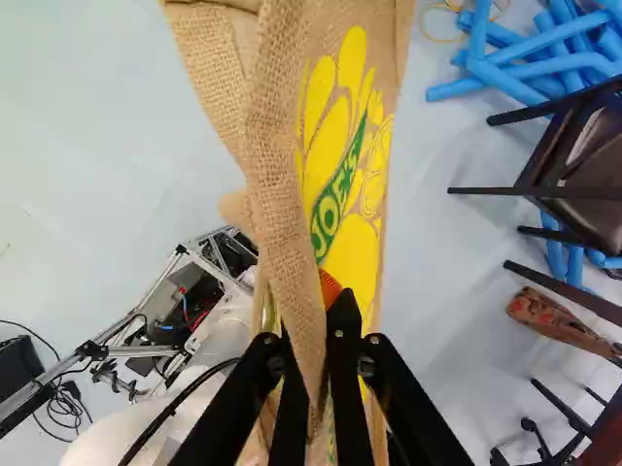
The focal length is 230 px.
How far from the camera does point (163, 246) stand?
115.4cm

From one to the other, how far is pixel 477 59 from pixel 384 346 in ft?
3.946

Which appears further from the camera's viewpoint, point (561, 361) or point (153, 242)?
point (561, 361)

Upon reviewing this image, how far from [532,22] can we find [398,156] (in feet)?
2.615

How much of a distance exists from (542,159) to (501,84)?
0.398 m

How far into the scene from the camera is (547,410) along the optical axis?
56.19 inches

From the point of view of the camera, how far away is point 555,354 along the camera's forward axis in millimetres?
1336

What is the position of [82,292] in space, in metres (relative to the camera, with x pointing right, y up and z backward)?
(-1.243, -0.262, -1.192)

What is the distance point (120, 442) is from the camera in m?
0.301

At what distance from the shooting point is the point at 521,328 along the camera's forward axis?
4.245 ft

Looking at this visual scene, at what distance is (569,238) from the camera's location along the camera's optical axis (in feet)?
2.957

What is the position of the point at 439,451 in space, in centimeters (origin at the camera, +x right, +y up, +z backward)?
(4.1, -7.2, -7.8)

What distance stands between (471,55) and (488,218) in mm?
716

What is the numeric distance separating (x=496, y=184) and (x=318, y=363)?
1378 millimetres

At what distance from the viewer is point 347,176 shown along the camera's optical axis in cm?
19.2

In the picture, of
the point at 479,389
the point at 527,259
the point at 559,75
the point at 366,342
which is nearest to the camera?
the point at 366,342

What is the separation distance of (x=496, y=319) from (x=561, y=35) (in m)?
1.311

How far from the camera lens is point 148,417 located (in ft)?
1.131

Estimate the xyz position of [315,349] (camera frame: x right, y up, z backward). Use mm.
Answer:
(-2, -54, -118)

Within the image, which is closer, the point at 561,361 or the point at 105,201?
the point at 105,201

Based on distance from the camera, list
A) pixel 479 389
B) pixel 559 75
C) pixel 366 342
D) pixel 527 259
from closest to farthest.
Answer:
pixel 366 342 → pixel 559 75 → pixel 527 259 → pixel 479 389

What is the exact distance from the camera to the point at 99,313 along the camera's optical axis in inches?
48.10

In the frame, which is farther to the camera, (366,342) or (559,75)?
(559,75)
